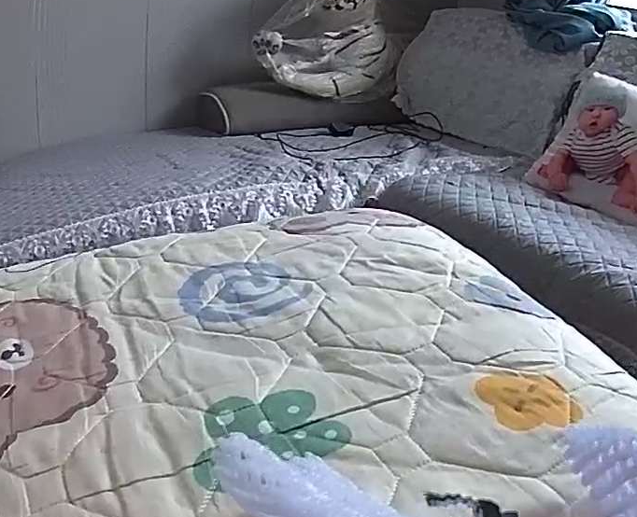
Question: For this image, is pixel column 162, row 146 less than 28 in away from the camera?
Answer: no

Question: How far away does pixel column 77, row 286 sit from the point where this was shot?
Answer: About 51.9 cm.

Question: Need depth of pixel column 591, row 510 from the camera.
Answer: Estimated at 25.1 cm.

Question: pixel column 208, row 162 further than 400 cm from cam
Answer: no

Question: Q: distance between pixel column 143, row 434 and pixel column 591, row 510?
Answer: It comes to 26.4 cm.

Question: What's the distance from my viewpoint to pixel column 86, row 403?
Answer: That's 36.1 cm.

